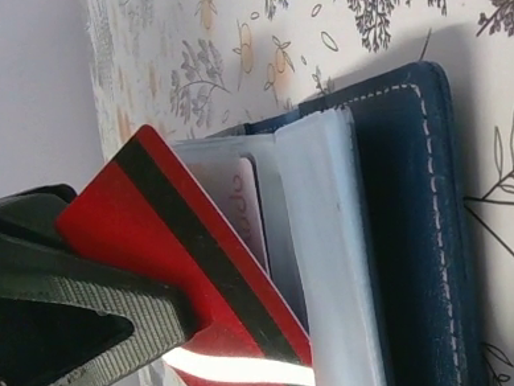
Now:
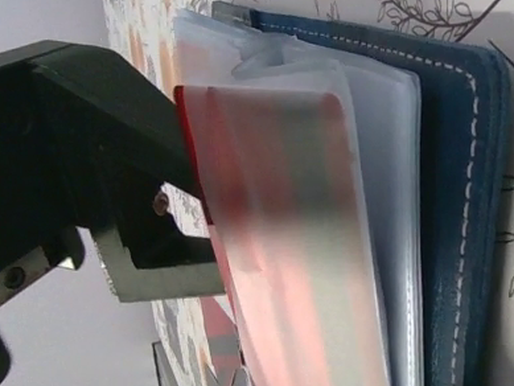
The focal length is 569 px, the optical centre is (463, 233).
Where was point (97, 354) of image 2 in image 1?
out of view
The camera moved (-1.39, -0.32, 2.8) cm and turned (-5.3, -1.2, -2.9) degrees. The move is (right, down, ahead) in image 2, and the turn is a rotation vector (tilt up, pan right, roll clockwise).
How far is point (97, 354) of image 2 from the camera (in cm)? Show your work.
Same point in image 1: out of view, so can't triangulate
Estimated depth ≈ 70.1 cm
